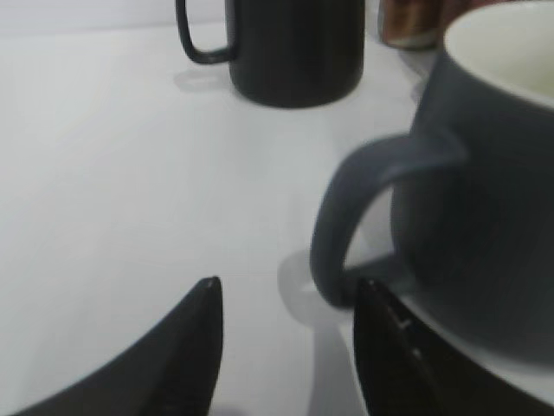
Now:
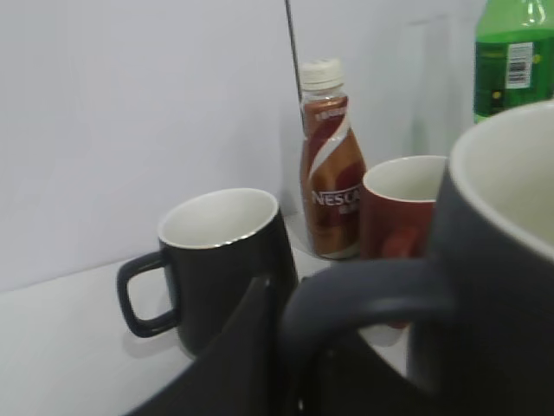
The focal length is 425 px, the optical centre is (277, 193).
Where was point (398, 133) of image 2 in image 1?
out of view
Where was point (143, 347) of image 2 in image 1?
[194, 86]
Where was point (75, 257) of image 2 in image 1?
[131, 11]
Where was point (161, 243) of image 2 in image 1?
out of view
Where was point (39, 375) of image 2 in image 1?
[93, 92]
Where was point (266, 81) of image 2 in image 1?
out of view
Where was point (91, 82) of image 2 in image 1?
out of view
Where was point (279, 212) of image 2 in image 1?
out of view
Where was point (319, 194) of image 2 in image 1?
out of view
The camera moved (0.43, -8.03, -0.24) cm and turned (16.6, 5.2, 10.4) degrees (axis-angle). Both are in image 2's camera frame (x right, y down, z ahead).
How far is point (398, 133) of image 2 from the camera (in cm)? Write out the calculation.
Match in image 1: out of view, so can't triangulate
Depth ~ 45.6 cm
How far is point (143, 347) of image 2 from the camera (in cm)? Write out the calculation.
Match in image 1: (194, 86)
Lens distortion: small
Without the rotation = (194, 86) rotated by (-16.6, -5.2, -10.4) degrees = (149, 230)
Disparity in y = 230 - 347 = -117 px
Pixels from centre = 230 - 193 = 37 px
Depth = (focal length * move down - pixels from centre * move ahead) / disparity = (425 * (-8.03) - 37 * (-0.24)) / (-117) = (-3412.75 - (-8.88)) / (-117) = -3403.87 / (-117) = 29.1 cm
